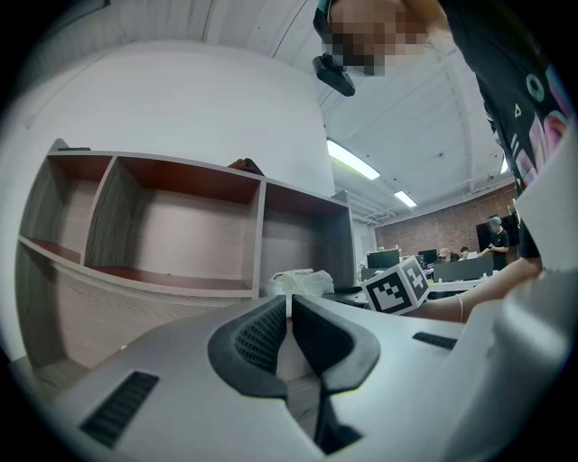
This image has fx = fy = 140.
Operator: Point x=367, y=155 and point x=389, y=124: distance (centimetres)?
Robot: 81.8
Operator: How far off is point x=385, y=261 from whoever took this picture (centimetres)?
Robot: 241.1
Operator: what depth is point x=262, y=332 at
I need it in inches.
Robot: 2.9
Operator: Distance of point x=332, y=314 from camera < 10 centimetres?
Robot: yes
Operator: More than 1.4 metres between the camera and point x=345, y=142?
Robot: yes
